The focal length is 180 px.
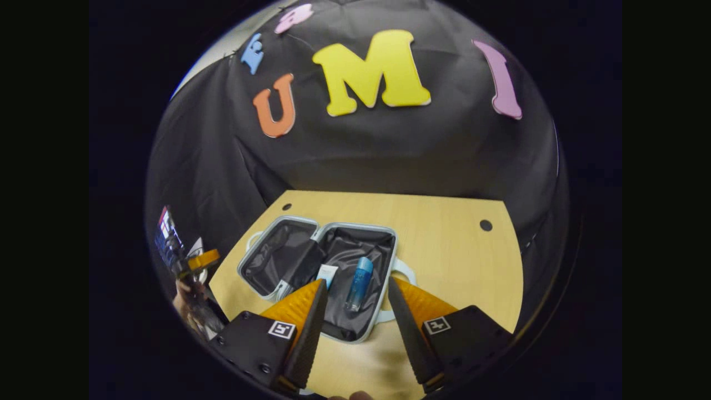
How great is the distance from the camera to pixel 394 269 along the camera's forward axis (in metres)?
0.43

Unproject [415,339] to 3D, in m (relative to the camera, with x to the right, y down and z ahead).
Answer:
(0.032, 0.069, 0.067)

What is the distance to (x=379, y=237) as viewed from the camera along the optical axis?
48.2cm

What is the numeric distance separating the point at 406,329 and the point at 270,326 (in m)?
0.07

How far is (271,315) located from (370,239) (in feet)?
1.39

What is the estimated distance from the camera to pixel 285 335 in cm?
6.3

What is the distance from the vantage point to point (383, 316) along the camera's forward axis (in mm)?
341

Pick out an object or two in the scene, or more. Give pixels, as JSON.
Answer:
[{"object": "pale wooden table", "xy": [444, 244]}]

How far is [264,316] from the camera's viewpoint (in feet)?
0.25

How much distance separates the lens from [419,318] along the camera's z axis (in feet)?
0.27

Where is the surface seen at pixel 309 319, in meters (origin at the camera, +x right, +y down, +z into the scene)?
(-0.024, 0.065, 0.086)

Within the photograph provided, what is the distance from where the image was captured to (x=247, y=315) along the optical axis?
7.4 cm

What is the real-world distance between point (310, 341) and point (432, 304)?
0.251ft

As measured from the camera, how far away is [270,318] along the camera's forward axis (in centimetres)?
7.4
